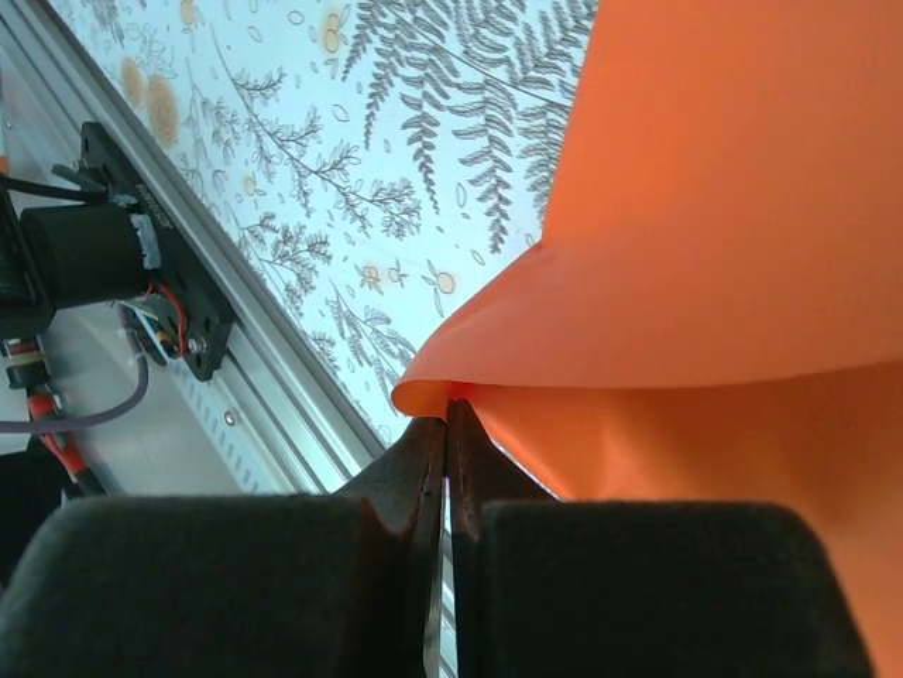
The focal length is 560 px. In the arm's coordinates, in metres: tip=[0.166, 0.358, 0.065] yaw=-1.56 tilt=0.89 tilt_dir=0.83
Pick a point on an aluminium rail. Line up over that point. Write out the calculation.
Aluminium rail: pixel (270, 410)
Spot straight below the gripper: (544, 363)
Offset right in the image ~ -0.188 m
Offset up in the image ~ -0.078 m
Image right, in the arm's axes = (cos(yaw), sin(yaw)) = (cos(-1.56), sin(-1.56)) = (0.011, -1.000)
Image up, in the arm's axes = (-sin(yaw), cos(yaw)) = (1.000, 0.011)
Move = offset right * image right + offset up * image up = -0.188 * (0.011, -1.000) + (-0.078) * (1.000, 0.011) = (-0.080, 0.187) m
Goal = tip + move = (0.166, 0.358) + (-0.080, 0.187) = (0.086, 0.545) m
Length of the move = sqrt((-0.080)**2 + 0.187**2) = 0.203 m
Lined up before the move (within 0.02 m)? 0.203 >= 0.02, so no
